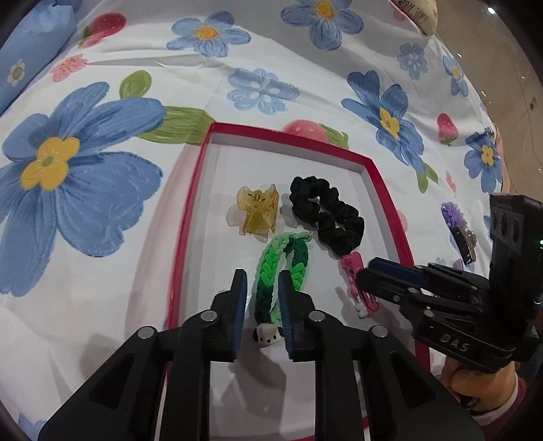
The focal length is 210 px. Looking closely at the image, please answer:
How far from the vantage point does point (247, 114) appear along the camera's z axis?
10.30 inches

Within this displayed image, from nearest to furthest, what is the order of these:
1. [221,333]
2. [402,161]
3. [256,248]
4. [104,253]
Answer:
[221,333] → [104,253] → [256,248] → [402,161]

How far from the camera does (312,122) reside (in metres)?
0.274

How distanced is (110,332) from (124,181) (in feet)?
0.405

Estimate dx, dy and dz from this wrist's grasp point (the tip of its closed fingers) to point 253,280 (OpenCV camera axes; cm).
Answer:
(-0.6, 0.8, 2.5)

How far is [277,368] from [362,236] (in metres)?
0.148

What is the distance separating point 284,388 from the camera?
11.4cm

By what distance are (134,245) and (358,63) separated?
19.92 inches

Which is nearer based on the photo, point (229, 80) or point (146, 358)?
point (146, 358)

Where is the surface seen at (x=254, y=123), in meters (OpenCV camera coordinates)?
(-0.010, -0.133, 0.257)

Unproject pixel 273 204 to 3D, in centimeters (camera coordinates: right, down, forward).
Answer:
(1.0, -1.6, 17.6)

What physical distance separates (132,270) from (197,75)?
0.283 m

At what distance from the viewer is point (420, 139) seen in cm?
41.7

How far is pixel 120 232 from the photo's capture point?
0.443 ft

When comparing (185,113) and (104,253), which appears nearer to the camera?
(104,253)

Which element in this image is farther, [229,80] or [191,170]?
[229,80]

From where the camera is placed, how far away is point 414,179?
0.309 meters

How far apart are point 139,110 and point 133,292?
20.3 cm

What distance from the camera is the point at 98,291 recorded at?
4.26 inches

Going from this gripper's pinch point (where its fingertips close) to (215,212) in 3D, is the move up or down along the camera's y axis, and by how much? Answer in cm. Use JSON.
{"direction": "up", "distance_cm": 4.4}

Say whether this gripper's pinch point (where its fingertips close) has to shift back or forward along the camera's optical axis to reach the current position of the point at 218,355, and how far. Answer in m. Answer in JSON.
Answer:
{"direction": "back", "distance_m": 0.066}

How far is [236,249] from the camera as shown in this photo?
165 millimetres

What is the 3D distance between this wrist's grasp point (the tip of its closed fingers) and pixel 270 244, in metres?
0.040

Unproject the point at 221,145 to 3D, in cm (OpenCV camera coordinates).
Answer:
(-4.5, -8.7, 21.8)

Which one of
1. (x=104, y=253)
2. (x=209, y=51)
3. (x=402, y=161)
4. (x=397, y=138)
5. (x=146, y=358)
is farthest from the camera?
(x=397, y=138)

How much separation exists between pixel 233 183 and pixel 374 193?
0.175 meters

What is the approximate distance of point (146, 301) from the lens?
123 millimetres
